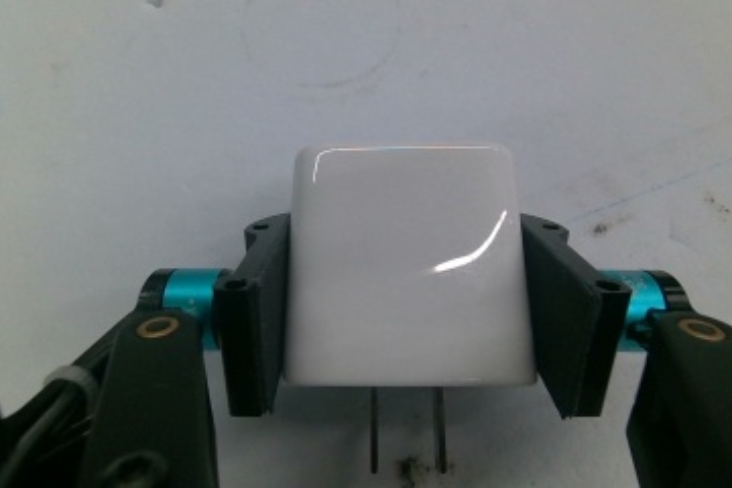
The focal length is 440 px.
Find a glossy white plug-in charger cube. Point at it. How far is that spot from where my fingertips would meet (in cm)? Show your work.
Where the fingertips would meet: at (401, 252), depth ≈ 11.2 cm
Glossy white plug-in charger cube: at (407, 312), depth ≈ 7.4 cm
Forward = object depth - fingertip depth = 7.4 - 11.2 = -3.8 cm
Right of the fingertips ≈ -0.2 cm
Down from the fingertips ≈ 0.9 cm
Distance = √(forward² + right² + down²) = √((-3.8)² + (-0.2)² + 0.9²) = 3.9 cm
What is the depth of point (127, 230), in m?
0.117
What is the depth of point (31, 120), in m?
0.129
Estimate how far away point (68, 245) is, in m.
0.116
